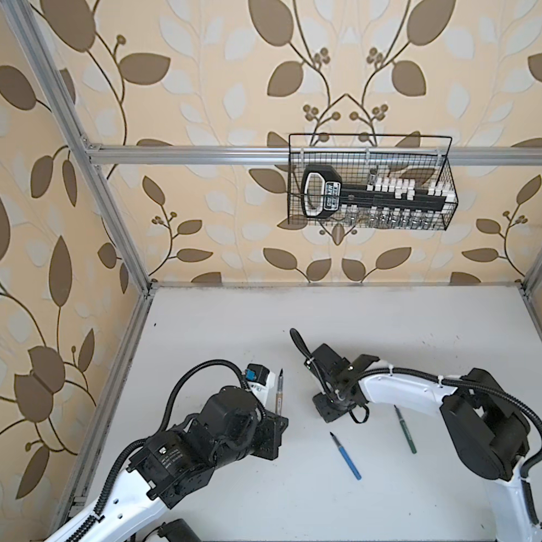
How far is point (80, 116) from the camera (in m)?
0.89
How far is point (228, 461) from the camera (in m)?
0.58
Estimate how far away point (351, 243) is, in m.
1.14
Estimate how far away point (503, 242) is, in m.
1.14
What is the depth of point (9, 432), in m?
0.73
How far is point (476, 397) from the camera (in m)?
0.58
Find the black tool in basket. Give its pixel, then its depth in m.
(324, 192), 0.846 m
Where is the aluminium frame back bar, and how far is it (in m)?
(94, 154), 0.930 m
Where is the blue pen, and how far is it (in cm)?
(346, 457), 88.5 cm
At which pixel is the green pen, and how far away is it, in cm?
(414, 450), 89.9 cm
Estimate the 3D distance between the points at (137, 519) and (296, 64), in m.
0.83
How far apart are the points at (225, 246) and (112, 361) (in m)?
0.45
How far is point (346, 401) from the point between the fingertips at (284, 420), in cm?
12.1
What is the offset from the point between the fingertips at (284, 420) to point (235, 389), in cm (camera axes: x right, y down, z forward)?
-5.8, -8.4, -17.2
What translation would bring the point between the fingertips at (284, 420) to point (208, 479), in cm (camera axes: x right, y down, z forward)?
-8.7, 2.9, -20.9
